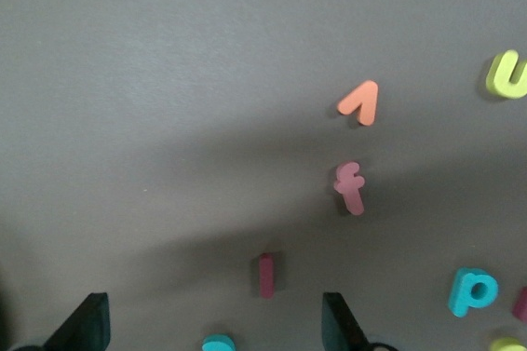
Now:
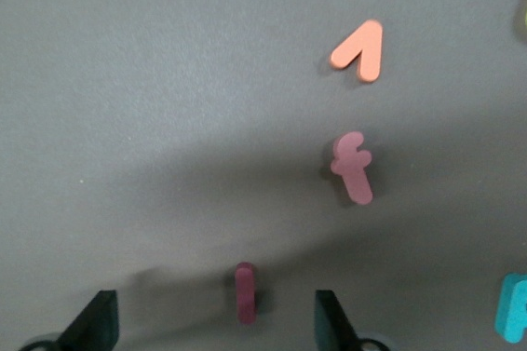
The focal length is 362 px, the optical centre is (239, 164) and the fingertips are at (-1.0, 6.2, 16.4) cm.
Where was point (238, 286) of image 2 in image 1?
[261, 272]
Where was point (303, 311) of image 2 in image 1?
[308, 290]
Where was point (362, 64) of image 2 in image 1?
[361, 112]
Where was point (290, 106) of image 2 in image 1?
[305, 138]
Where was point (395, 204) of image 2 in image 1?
[380, 215]
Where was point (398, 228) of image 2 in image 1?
[382, 233]
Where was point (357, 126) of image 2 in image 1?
[355, 156]
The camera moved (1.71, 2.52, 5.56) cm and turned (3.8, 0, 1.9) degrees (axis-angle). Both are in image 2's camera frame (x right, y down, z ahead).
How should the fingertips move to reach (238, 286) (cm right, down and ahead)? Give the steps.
Same point in image 1: (261, 272)
Lens distortion: small
Without the rotation = (261, 272) rotated by (-3.8, 0, -1.9) degrees = (266, 298)
Shift in x = 266 − 238 = 28 px
Pixels from centre = 266 − 239 = 27 px
Depth = (focal length × move right − pixels from centre × move ahead) ÷ shift = (362 × 1.71 − 27 × 5.56) ÷ 28 = (619.02 − 150.12) ÷ 28 = 468.9 ÷ 28 = 16.7 cm
Right of the camera = (x − centre x) × depth ÷ focal length = (238 − 239) × 16.7 ÷ 362 = 0.0 cm
Down from the camera = (y − centre y) × depth ÷ focal length = (286 − 164) × 16.7 ÷ 362 = 5.6 cm
From the fingertips = (right, down, depth) − fingertips = (0.0, 5.6, 16.7) − (-1.0, 6.2, 16.4) = (1.0, -0.6, 0.3) cm
Between the fingers? yes
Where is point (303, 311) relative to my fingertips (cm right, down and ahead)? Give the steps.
Same point in image 1: (308, 290)
Lens distortion: small, but there's too little parallax to triangulate reliably
Estimated depth ≈ 17.6 cm
Right of the camera = (x − centre x) × depth ÷ focal length = (303 − 239) × 17.6 ÷ 362 = 3.1 cm
Down from the camera = (y − centre y) × depth ÷ focal length = (311 − 164) × 17.6 ÷ 362 = 7.1 cm
From the fingertips = (right, down, depth) − fingertips = (3.1, 7.1, 17.6) − (-1.0, 6.2, 16.4) = (4.1, 0.9, 1.2) cm
Between the fingers? maybe
